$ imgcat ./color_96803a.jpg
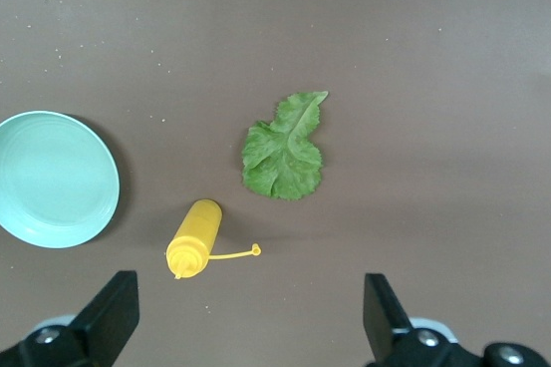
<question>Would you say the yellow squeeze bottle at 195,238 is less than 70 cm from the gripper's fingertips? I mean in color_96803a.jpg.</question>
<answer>yes</answer>
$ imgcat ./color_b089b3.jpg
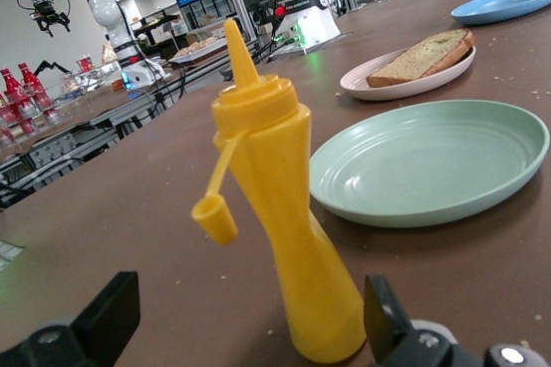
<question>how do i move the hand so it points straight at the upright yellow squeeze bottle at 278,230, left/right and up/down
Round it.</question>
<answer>right: 1 cm, up: 2 cm</answer>
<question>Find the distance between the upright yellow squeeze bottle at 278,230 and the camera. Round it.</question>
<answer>17 cm</answer>
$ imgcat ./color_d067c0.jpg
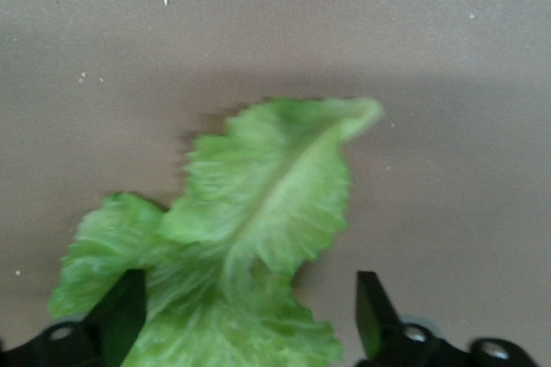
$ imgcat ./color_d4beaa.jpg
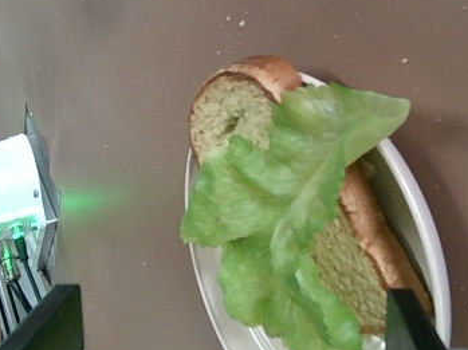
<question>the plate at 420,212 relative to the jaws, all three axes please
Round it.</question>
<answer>right: 7 cm, up: 2 cm, forward: 3 cm</answer>
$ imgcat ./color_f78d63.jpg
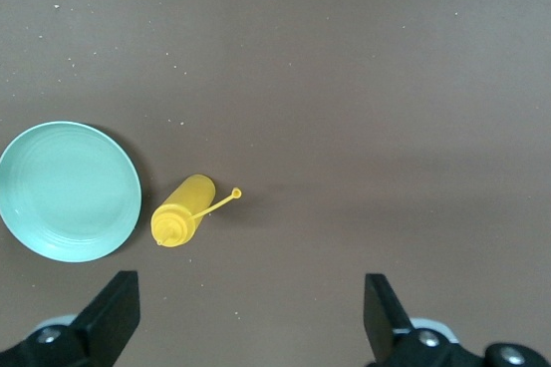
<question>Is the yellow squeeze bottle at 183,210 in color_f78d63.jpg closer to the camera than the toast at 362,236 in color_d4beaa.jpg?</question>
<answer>no</answer>
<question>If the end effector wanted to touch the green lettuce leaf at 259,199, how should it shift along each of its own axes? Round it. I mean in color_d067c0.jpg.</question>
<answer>right: 0 cm, up: 4 cm, back: 1 cm</answer>
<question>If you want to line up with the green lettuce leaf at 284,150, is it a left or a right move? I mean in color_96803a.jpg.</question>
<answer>right</answer>
